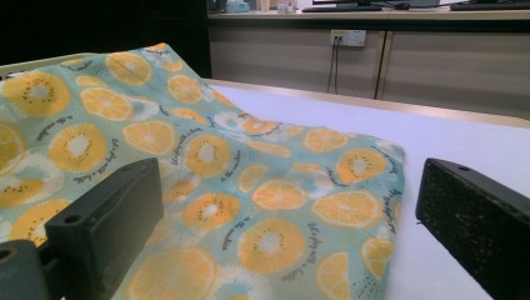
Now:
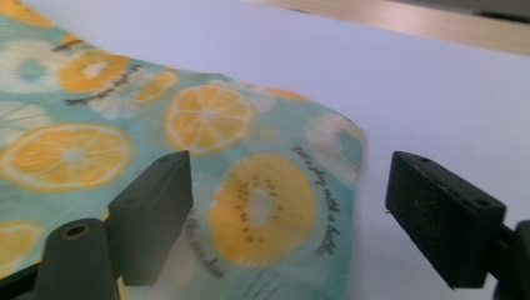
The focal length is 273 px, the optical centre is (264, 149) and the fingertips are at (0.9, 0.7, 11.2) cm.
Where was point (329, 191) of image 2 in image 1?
[391, 159]
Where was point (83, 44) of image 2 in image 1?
[249, 115]
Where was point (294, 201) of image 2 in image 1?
[376, 161]
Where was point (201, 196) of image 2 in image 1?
[329, 165]
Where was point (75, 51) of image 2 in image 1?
[246, 118]
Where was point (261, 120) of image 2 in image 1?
[353, 139]
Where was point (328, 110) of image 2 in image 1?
[383, 139]
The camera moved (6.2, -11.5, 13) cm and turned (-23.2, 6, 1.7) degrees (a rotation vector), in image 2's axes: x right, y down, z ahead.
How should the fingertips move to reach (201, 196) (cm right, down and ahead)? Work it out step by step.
Same point in image 1: (329, 165)
Lens distortion: small
Without the rotation = (329, 165) rotated by (23.2, -6, -1.7) degrees = (301, 50)
Shift in y = 50 − 196 = -146 px
Pixels from centre = 50 − 149 = -99 px
Depth = (focal length × move down − pixels from centre × move ahead) / shift = (273 × (-11.5) − (-99) × 13) / (-146) = (-3139.5 − (-1287)) / (-146) = -1852.5 / (-146) = 12.7 cm
Right of the camera = (x − centre x) × depth / focal length = (201 − 264) × 12.7 / 273 = -2.9 cm
Down from the camera = (y − centre y) × depth / focal length = (196 − 149) × 12.7 / 273 = 2.2 cm
Offset = (right, down, depth) − fingertips = (-2.9, 2.2, 12.7) − (0.9, 0.7, 11.2) = (-3.8, 1.5, 1.5) cm
If I closed now, would that point be between the fingertips? no
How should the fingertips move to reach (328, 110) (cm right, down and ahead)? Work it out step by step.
Same point in image 1: (383, 139)
Lens distortion: small
Without the rotation = (383, 139) rotated by (23.2, -6, -1.7) degrees = (358, 19)
Shift in y = 19 − 110 = -91 px
Pixels from centre = 19 − 149 = -130 px
Depth = (focal length × move down − pixels from centre × move ahead) / shift = (273 × (-11.5) − (-130) × 13) / (-91) = (-3139.5 − (-1690)) / (-91) = -1449.5 / (-91) = 15.9 cm
Right of the camera = (x − centre x) × depth / focal length = (328 − 264) × 15.9 / 273 = 3.7 cm
Down from the camera = (y − centre y) × depth / focal length = (110 − 149) × 15.9 / 273 = -2.3 cm
Offset = (right, down, depth) − fingertips = (3.7, -2.3, 15.9) − (0.9, 0.7, 11.2) = (2.8, -3.0, 4.7) cm
If I closed now, would that point be between the fingertips? no
